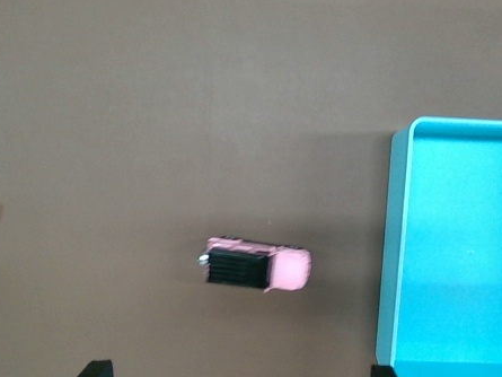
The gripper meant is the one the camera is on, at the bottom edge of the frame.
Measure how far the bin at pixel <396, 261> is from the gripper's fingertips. ~345 millimeters.
